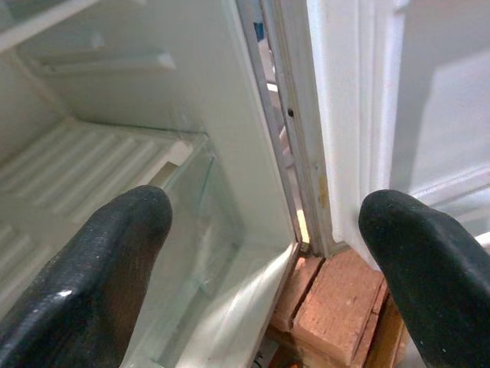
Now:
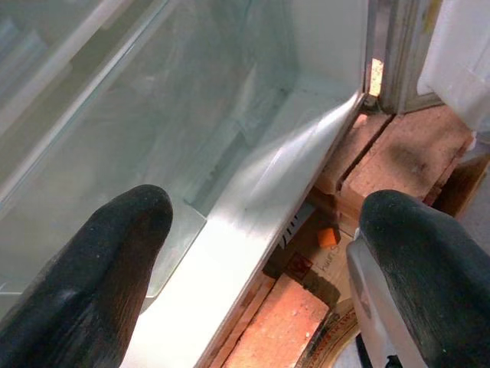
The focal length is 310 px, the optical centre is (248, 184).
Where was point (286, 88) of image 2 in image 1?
[237, 242]
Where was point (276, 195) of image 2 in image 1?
[235, 342]
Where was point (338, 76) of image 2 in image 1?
[275, 232]
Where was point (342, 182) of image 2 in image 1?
[293, 320]
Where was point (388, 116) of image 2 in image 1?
[321, 258]
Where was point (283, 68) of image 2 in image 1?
[233, 229]
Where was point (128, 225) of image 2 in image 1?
on the gripper
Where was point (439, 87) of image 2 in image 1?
[348, 237]
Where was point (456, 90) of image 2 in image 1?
[358, 240]
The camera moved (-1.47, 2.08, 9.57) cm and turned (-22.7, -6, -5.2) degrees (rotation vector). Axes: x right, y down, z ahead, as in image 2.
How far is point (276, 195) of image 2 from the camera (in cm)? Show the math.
Match in image 1: (235, 342)
Lens distortion: small
With the camera's turn undone = (235, 342) rotated by (22.7, 6, 5.2) degrees = (260, 207)
Disparity in x = 260 - 276 = -16 px
Pixels from centre = 260 - 248 = 12 px
Depth = (focal length * move right - pixels from centre * move ahead) / disparity = (310 * (-1.47) - 12 * 9.57) / (-16) = (-455.7 - 114.84) / (-16) = -570.54 / (-16) = 35.7 cm
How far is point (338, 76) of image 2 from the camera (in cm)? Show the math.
Match in image 1: (275, 232)
Lens distortion: small
With the camera's turn undone = (275, 232) rotated by (22.7, 6, 5.2) degrees = (310, 111)
Disparity in y = 111 - 76 = 35 px
Pixels from centre = 111 - 184 = -73 px
Depth = (focal length * move down - pixels from centre * move ahead) / disparity = (310 * 2.08 - (-73) * 9.57) / 35 = (644.8 - (-698.61)) / 35 = 1343.41 / 35 = 38.4 cm
